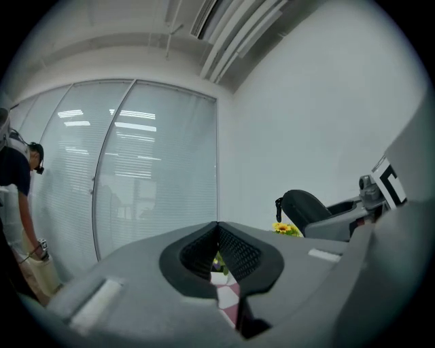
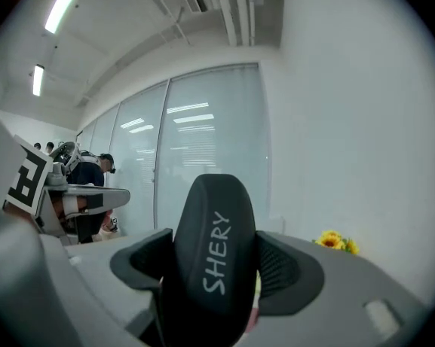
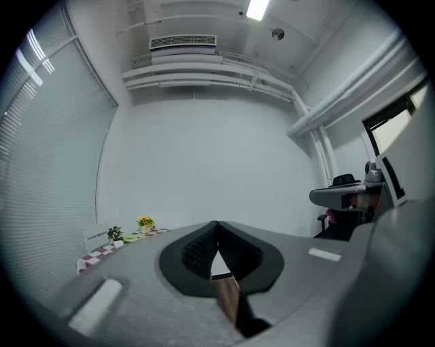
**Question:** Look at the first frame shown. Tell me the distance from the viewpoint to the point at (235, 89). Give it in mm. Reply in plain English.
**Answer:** The distance between the camera and the point at (235, 89) comes out to 1292 millimetres.

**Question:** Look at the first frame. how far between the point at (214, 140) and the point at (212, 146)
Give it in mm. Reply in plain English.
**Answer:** The actual distance between the point at (214, 140) and the point at (212, 146) is close to 85 millimetres.

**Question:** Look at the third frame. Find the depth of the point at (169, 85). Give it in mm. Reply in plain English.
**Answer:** From where the picture was taken, the point at (169, 85) is about 1197 millimetres away.

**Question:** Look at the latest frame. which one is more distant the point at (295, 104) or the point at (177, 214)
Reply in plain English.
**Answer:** Of the two, the point at (295, 104) and the point at (177, 214), the farther is the point at (295, 104).

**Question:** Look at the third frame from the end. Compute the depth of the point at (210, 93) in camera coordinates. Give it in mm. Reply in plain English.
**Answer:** The z-distance from the camera to the point at (210, 93) is 1141 millimetres.

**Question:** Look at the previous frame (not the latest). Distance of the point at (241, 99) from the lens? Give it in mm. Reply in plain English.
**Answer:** The distance from the camera to the point at (241, 99) is 916 millimetres.

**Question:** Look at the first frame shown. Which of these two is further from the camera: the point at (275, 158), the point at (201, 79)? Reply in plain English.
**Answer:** Of the point at (275, 158) and the point at (201, 79), the camera is farther from the point at (201, 79).

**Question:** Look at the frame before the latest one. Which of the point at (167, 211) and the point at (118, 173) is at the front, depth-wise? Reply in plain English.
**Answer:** Comparing the point at (167, 211) with the point at (118, 173), the nearer to the camera is the point at (167, 211).

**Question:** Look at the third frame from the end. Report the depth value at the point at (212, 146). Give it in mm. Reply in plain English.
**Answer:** Relative to the camera, the point at (212, 146) sits at a depth of 1019 millimetres.

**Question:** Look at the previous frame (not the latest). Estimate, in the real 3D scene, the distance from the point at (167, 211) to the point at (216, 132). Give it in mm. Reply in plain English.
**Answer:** A straight line from the point at (167, 211) to the point at (216, 132) would be 853 millimetres long.

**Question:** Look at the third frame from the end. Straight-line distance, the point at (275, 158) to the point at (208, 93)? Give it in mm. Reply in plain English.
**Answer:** The distance separating the point at (275, 158) and the point at (208, 93) is roughly 1180 millimetres.

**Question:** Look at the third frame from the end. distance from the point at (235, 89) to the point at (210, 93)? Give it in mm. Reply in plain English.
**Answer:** Between the point at (235, 89) and the point at (210, 93), the distance is 467 millimetres.

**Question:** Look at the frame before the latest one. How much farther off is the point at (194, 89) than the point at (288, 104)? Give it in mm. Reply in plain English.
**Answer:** Behind the point at (288, 104), at a greater camera distance, sits the point at (194, 89), by 260 millimetres.

